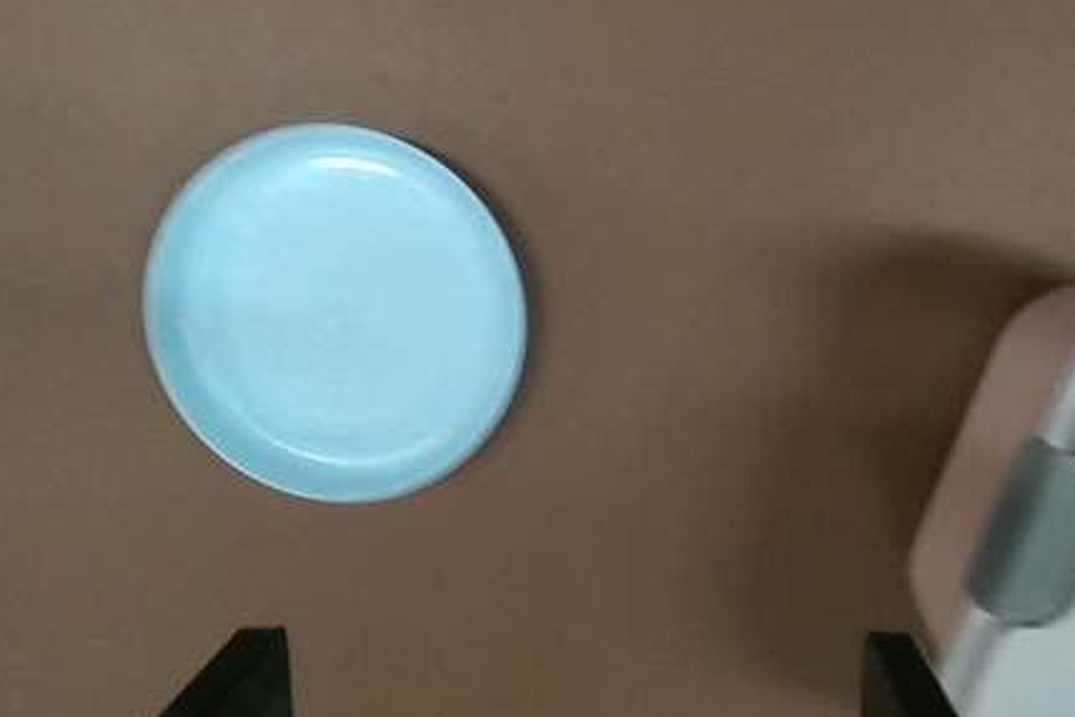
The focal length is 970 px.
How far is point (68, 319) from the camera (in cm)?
49.4
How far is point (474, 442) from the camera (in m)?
0.486
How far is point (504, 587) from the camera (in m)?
0.516
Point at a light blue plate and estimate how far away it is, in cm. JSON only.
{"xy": [332, 282], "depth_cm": 48.4}
